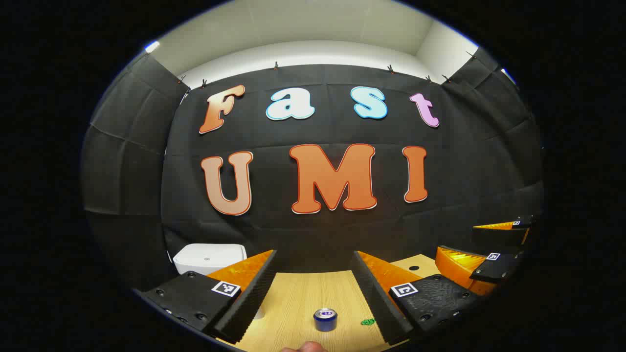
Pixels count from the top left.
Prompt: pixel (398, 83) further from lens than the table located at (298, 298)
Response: Yes.

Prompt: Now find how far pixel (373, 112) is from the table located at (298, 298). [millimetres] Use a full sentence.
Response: A straight line from the table located at (298, 298) to pixel (373, 112) would be 1042 millimetres long.

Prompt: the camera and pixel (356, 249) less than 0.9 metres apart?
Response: Yes.

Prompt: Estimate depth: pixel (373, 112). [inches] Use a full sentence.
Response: Pixel (373, 112) lies at roughly 27.3 inches from the camera.

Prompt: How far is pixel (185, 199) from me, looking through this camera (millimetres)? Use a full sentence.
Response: Pixel (185, 199) is at a depth of 655 millimetres.

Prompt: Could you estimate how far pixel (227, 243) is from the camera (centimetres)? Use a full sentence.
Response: Pixel (227, 243) sits 66.2 centimetres from the camera.

